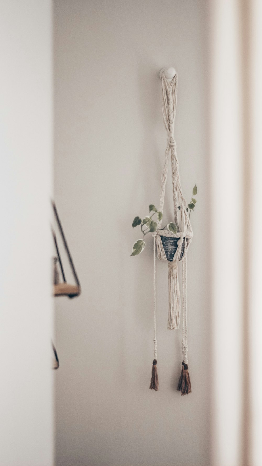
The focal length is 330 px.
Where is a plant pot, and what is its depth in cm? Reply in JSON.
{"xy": [172, 247], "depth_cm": 103.7}
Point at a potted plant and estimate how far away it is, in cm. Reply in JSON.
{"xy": [154, 227], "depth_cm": 101.1}
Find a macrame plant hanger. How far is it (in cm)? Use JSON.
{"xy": [173, 241], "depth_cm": 103.5}
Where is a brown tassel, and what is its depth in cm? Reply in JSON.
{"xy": [154, 377], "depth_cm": 106.9}
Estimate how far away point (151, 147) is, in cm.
111.3
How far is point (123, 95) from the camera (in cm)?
110.6
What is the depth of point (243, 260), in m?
1.149
